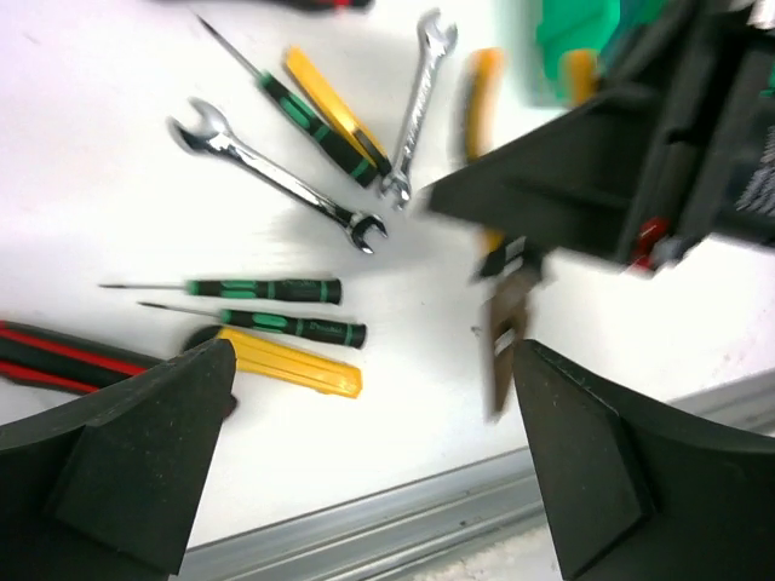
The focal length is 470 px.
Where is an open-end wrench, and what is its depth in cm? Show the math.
Location: (213, 138)
Opposite edges: (197, 125), (363, 237)
Apparent size = √((363 − 197)² + (237 − 125)²) = 200 px
Real size ≈ 12.8 cm
Depth = focal length × real size / apparent size = 470 × 12.8 / 200 = 30.1 cm
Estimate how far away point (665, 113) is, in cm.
16.4
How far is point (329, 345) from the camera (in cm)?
34.1
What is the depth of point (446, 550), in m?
0.404
